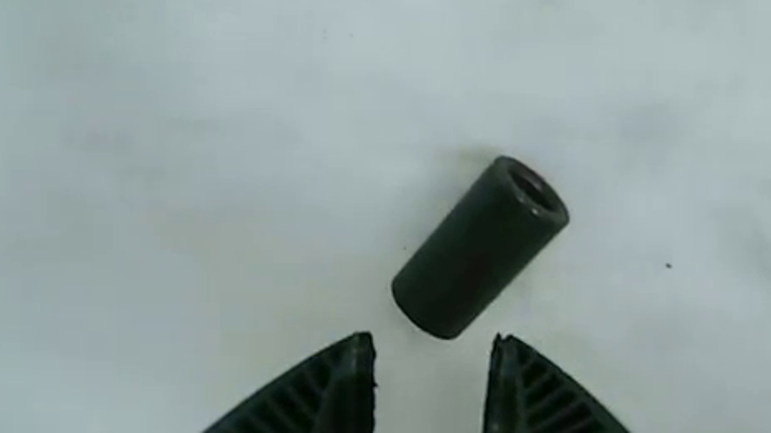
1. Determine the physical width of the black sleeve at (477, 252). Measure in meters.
0.019 m
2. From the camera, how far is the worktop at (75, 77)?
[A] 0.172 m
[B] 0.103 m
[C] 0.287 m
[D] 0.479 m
A
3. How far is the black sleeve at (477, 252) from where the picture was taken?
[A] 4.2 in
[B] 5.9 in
B
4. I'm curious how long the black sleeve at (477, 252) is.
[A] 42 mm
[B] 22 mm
A
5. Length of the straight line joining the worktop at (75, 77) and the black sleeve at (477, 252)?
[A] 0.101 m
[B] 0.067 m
A
